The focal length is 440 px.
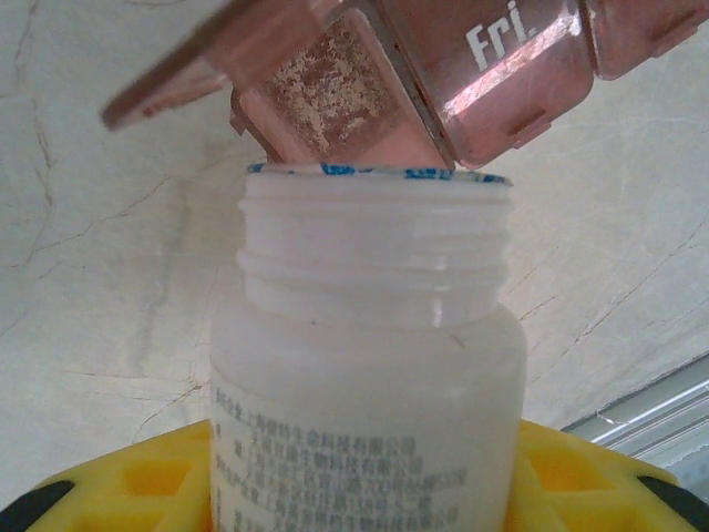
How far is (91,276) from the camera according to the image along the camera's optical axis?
10.5cm

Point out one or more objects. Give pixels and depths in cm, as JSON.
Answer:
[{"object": "containers", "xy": [443, 78], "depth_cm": 7.3}, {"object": "small white open bottle", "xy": [366, 366], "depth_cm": 5.6}]

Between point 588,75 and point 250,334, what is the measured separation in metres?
0.073

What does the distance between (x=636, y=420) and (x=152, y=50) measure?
0.833ft

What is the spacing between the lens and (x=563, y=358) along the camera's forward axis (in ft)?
0.559

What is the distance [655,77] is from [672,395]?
0.566 feet

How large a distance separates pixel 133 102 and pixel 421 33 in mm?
56

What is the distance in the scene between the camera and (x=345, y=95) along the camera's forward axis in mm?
72

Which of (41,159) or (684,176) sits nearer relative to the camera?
(41,159)

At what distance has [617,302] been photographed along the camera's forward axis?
156 millimetres

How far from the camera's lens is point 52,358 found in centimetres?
11.7

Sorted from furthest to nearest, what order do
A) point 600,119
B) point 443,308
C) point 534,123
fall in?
point 600,119 → point 534,123 → point 443,308

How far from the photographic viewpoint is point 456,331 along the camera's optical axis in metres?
0.061

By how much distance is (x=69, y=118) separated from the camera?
3.29 inches

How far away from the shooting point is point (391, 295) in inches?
2.27

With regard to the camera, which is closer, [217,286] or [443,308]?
[443,308]

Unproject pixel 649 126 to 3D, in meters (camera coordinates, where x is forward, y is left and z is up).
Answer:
(0.113, -0.079, 0.037)

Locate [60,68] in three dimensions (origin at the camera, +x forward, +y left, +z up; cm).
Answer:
(7.8, 5.2, 3.6)
